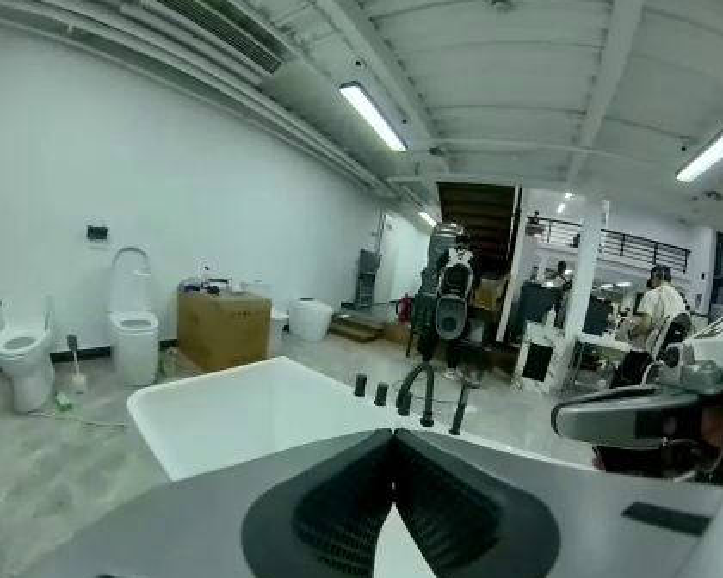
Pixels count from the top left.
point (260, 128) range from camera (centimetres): 283.8
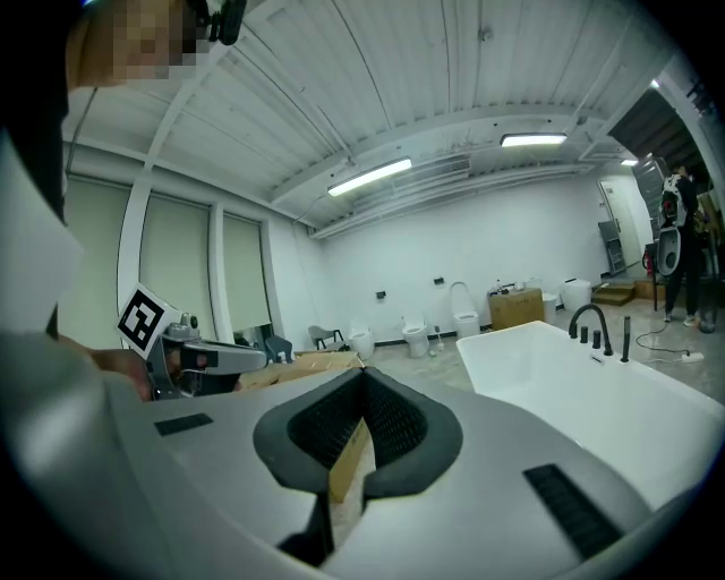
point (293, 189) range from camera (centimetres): 217.5
